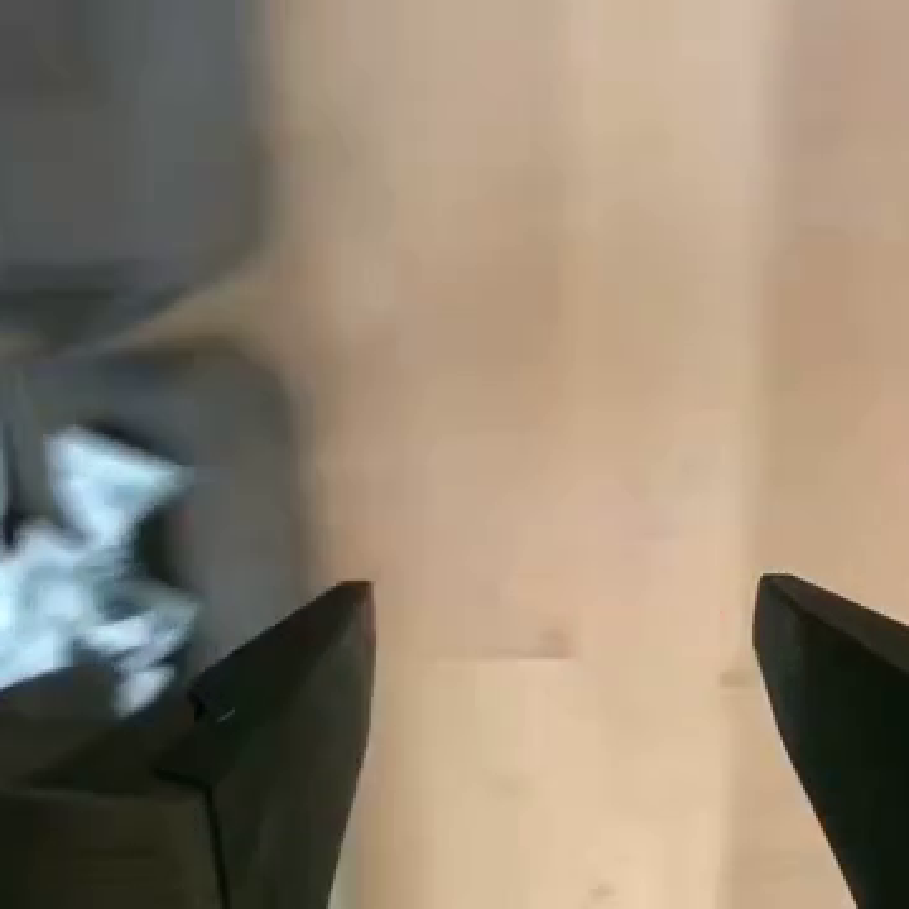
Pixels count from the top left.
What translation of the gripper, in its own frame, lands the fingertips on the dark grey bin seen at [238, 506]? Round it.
Left: 0.08 metres, down: 0.03 metres, forward: 0.11 metres
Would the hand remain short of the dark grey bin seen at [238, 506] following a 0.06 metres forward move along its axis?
Yes
